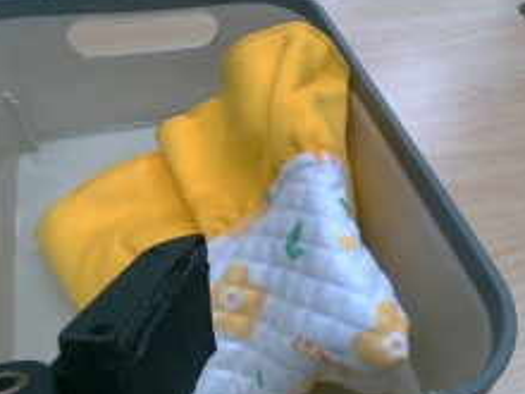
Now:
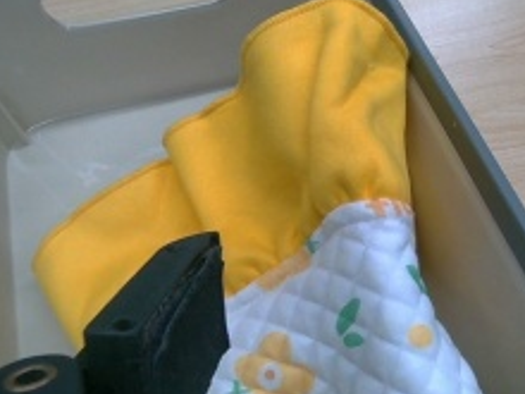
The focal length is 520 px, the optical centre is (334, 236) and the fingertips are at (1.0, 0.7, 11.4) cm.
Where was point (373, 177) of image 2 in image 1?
[315, 137]
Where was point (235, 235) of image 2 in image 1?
[209, 198]
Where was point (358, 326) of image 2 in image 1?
[300, 243]
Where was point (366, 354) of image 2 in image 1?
[306, 261]
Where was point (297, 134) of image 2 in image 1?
[260, 114]
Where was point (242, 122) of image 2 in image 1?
[219, 120]
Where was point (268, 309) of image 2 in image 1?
[232, 250]
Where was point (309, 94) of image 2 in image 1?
[270, 87]
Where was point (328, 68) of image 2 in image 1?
[285, 68]
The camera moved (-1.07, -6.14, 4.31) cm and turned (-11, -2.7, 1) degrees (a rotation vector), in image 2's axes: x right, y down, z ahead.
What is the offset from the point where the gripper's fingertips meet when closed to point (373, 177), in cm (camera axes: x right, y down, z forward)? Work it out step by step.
Same point in image 1: (315, 137)
Lens distortion: small
With the camera's turn undone = (315, 137) rotated by (11, 2.7, -1) degrees = (336, 28)
Parallax in y = 28 − 177 = -149 px
Pixels from centre = 28 − 236 = -208 px
Depth = (focal length × move down − pixels from centre × move ahead) / parallax = (520 × (-6.14) − (-208) × 4.31) / (-149) = (-3192.8 − (-896.48)) / (-149) = -2296.32 / (-149) = 15.4 cm
Right of the camera = (x − centre x) × depth / focal length = (373 − 334) × 15.4 / 520 = 1.2 cm
Down from the camera = (y − centre y) × depth / focal length = (177 − 236) × 15.4 / 520 = -1.7 cm
Offset = (right, down, depth) − fingertips = (1.2, -1.7, 15.4) − (1.0, 0.7, 11.4) = (0.2, -2.4, 4.0) cm
Would the fingertips close on that exact spot? no
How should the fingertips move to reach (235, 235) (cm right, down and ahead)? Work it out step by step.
Same point in image 1: (209, 198)
Lens distortion: small
With the camera's turn undone = (209, 198) rotated by (11, 2.7, -1) degrees = (230, 98)
Parallax in y = 98 − 235 = -137 px
Pixels from centre = 98 − 236 = -138 px
Depth = (focal length × move down − pixels from centre × move ahead) / parallax = (520 × (-6.14) − (-138) × 4.31) / (-137) = (-3192.8 − (-594.78)) / (-137) = -2598.02 / (-137) = 19.0 cm
Right of the camera = (x − centre x) × depth / focal length = (235 − 334) × 19.0 / 520 = -3.6 cm
Down from the camera = (y − centre y) × depth / focal length = (235 − 236) × 19.0 / 520 = 0.0 cm
Offset = (right, down, depth) − fingertips = (-3.6, 0.0, 19.0) − (1.0, 0.7, 11.4) = (-4.6, -0.7, 7.6) cm
Would the fingertips close on that exact spot? no
